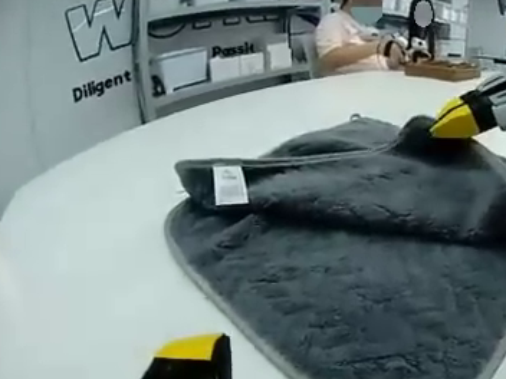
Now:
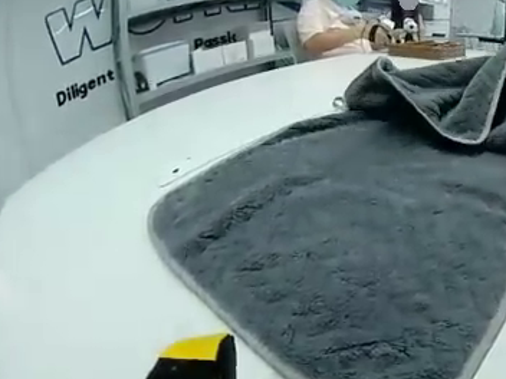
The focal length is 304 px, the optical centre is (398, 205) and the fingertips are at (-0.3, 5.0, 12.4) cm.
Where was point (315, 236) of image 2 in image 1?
[332, 252]
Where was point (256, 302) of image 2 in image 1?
[273, 313]
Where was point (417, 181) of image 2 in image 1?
[432, 202]
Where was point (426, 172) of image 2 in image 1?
[441, 194]
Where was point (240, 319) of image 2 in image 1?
[257, 328]
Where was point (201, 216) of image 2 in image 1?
[219, 225]
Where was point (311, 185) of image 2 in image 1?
[328, 202]
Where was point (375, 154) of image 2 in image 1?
[392, 174]
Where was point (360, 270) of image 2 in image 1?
[375, 287]
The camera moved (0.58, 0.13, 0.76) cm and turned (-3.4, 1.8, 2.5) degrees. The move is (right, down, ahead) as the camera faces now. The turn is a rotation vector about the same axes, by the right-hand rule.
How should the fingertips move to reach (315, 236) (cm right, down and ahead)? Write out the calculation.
Match in image 1: (332, 252)
Lens distortion: small
Without the rotation = (332, 252) rotated by (3.4, -1.8, -2.5) degrees = (324, 237)
Disparity in x = 324 - 315 = 9 px, too small to triangulate
Depth ≈ 21.8 cm
Right of the camera ≈ -6.1 cm
Down from the camera ≈ 2.3 cm
Offset = (right, down, depth) - fingertips = (-6.1, 2.3, 21.8) - (-0.3, 5.0, 12.4) = (-5.8, -2.7, 9.4) cm
If I closed now, would that point be between the fingertips? no
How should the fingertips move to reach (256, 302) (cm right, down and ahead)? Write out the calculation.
Match in image 1: (273, 313)
Lens distortion: too large to triangulate
Depth ≈ 16.3 cm
Right of the camera ≈ -8.6 cm
Down from the camera ≈ 5.9 cm
Offset = (right, down, depth) - fingertips = (-8.6, 5.9, 16.3) - (-0.3, 5.0, 12.4) = (-8.3, 0.9, 3.9) cm
If I closed now, would that point be between the fingertips? no
